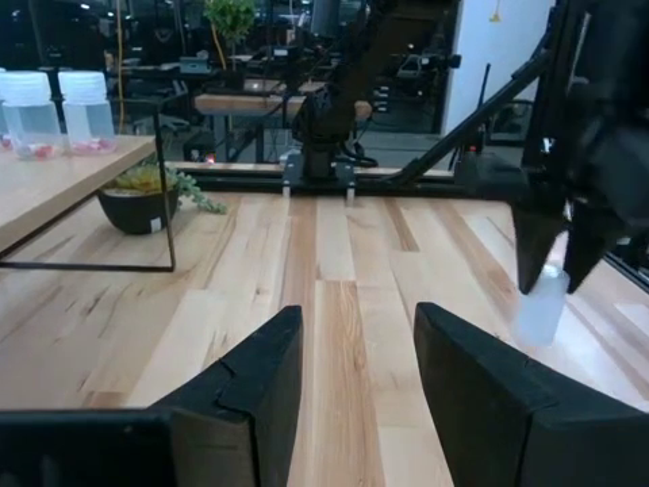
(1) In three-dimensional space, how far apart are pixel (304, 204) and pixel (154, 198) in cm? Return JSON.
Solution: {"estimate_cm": 24.1}
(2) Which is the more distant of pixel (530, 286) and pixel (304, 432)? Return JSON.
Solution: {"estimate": "pixel (530, 286)"}
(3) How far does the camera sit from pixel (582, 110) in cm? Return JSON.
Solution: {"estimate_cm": 29.3}
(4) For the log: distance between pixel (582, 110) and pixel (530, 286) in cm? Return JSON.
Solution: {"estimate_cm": 13.8}
